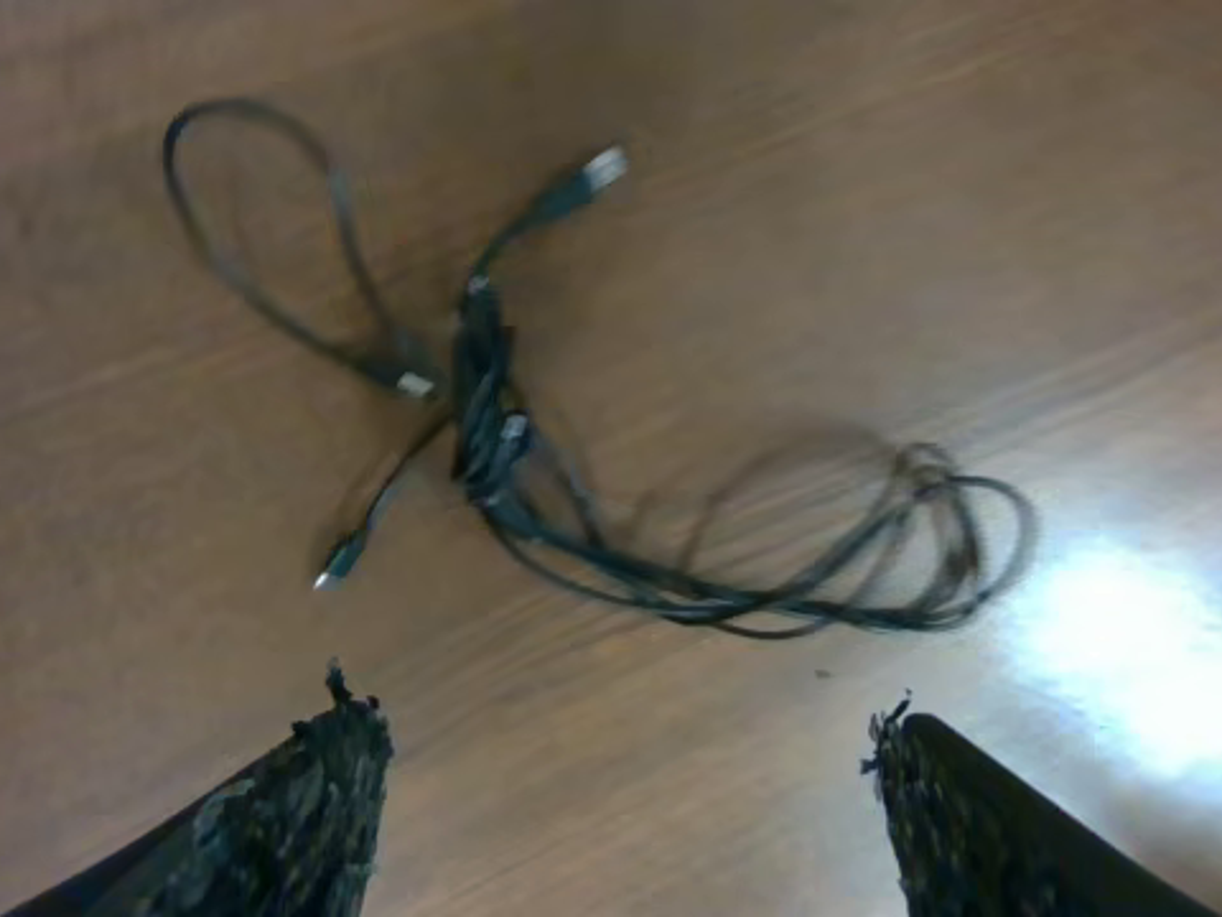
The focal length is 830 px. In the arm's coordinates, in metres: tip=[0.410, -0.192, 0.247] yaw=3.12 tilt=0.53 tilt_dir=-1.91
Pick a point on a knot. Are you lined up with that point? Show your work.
Knot: pixel (482, 383)
Where the gripper would land: (541, 563)
Error right in the picture ≈ -0.026 m
Error up in the picture ≈ 0.075 m
Picture right, in the arm's axes = (cos(yaw), sin(yaw)) = (cos(3.12), sin(3.12)) = (-1.000, 0.022)
Picture up, in the arm's axes = (-sin(yaw), cos(yaw)) = (-0.022, -1.000)
Move = error right * picture right + error up * picture up = -0.026 * (-1.000, 0.022) + 0.075 * (-0.022, -1.000) = (0.024, -0.076) m
Target = tip + move = (0.410, -0.192) + (0.024, -0.076) = (0.434, -0.268) m
Distance to move = sqrt(0.024^2 + (-0.076)^2) = 0.080 m
Lined up (within 0.02 m)? 0.080 >= 0.02, so no
